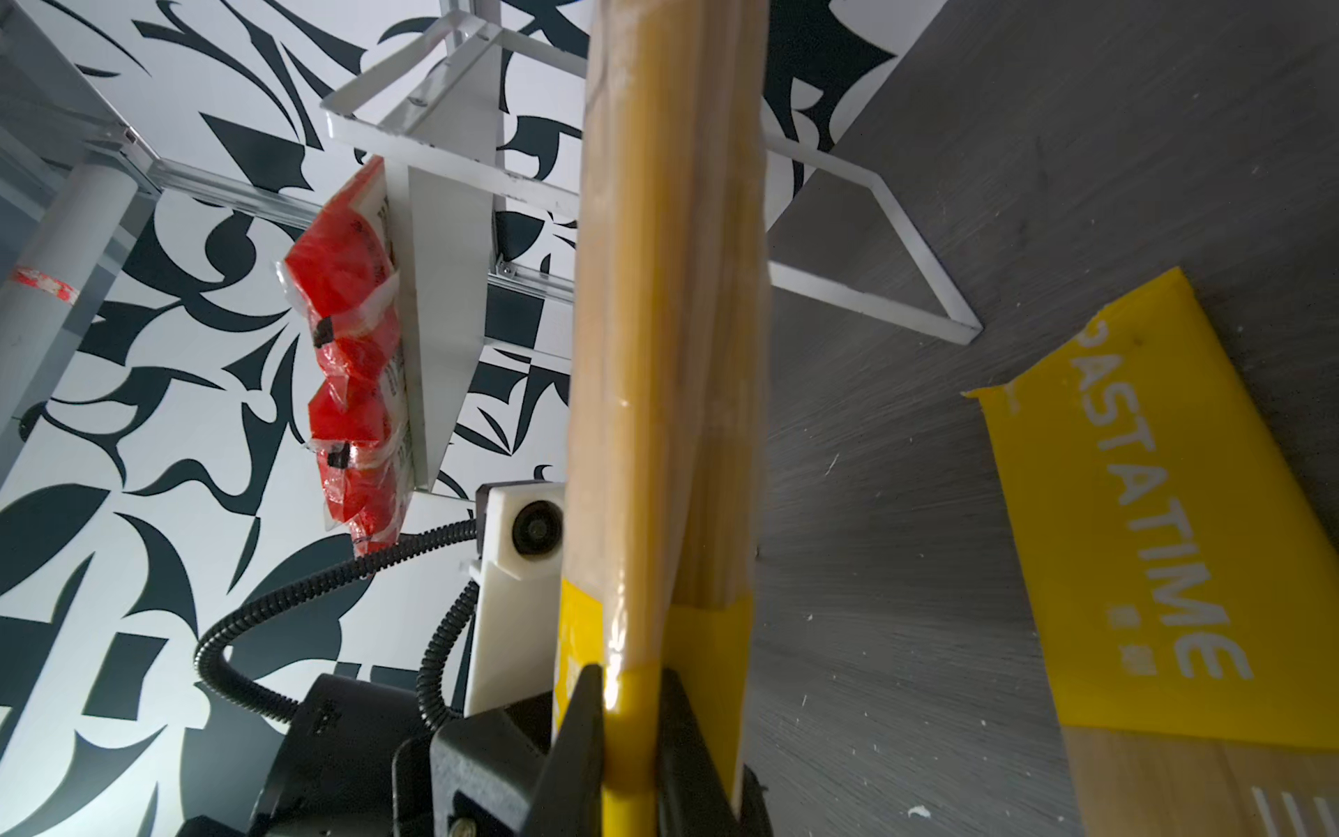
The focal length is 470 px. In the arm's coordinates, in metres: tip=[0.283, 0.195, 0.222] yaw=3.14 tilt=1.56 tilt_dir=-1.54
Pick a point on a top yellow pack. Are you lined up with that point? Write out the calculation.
Top yellow pack: at (1169, 536)
Where the gripper would land, going straight down: right of the picture
Error right in the picture ≈ 0.033 m (measured in the arm's xy plane; from this camera angle, the point appears left of the landing spot)
Error up in the picture ≈ 0.062 m
Picture right, in the arm's axes = (cos(yaw), sin(yaw)) = (cos(3.14), sin(3.14)) = (-1.000, 0.002)
Picture up, in the arm's axes = (-sin(yaw), cos(yaw)) = (-0.002, -1.000)
Move = error right · picture right + error up · picture up = 0.033 · (-1.000, 0.002) + 0.062 · (-0.002, -1.000) = (-0.033, -0.062) m
Goal = tip + move = (0.283, 0.195) + (-0.033, -0.062) = (0.250, 0.133) m
Distance to move = √((-0.033)² + (-0.062)²) = 0.070 m
Lined up (within 0.02 m)? 0.070 ≥ 0.02, so no
